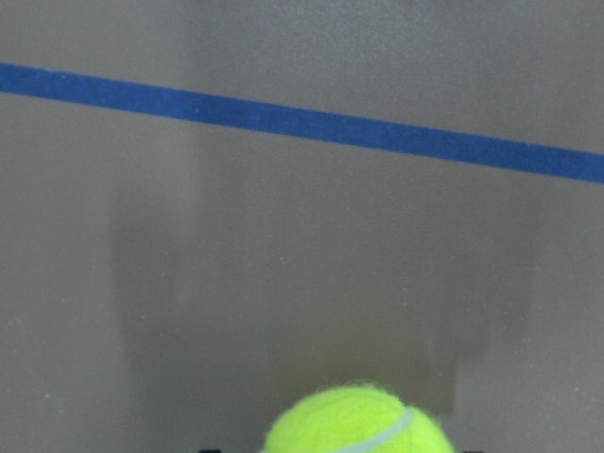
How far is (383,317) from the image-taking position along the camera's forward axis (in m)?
0.163

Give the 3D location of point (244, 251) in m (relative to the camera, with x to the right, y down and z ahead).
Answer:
(-0.021, 0.010, 0.160)

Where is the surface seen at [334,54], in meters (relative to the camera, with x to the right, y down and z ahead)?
(0.011, -0.059, 0.151)

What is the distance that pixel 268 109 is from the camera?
15.3cm

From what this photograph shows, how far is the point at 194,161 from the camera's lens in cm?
15.6

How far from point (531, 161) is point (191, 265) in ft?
0.422

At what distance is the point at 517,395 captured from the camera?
0.167m

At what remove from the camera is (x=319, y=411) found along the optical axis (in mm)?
132

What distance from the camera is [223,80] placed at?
0.152 metres

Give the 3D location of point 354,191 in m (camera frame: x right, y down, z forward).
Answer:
(0.019, -0.012, 0.157)

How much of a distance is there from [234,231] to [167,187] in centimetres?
2.9

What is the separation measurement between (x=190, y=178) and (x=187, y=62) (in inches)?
1.58

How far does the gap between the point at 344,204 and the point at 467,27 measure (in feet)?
0.242

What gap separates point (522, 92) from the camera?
0.152 m

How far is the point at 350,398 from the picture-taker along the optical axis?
0.134m

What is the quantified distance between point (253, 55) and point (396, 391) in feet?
0.441

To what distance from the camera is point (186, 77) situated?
0.500ft

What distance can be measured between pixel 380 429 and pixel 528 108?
11.8 cm
